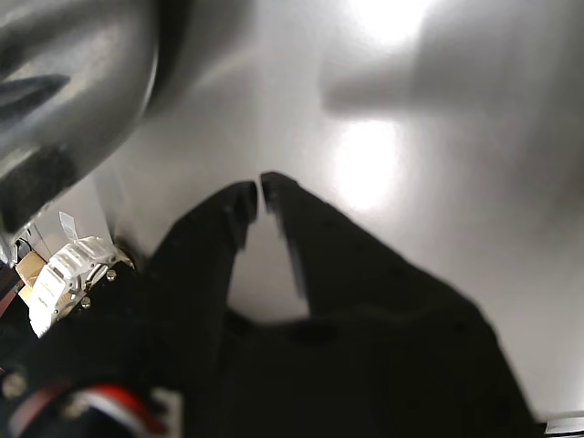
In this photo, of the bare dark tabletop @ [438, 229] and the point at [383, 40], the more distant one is the bare dark tabletop @ [438, 229].
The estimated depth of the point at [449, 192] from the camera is 13 cm.
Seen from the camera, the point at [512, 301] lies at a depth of 14 cm.
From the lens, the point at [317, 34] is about 12 cm away.
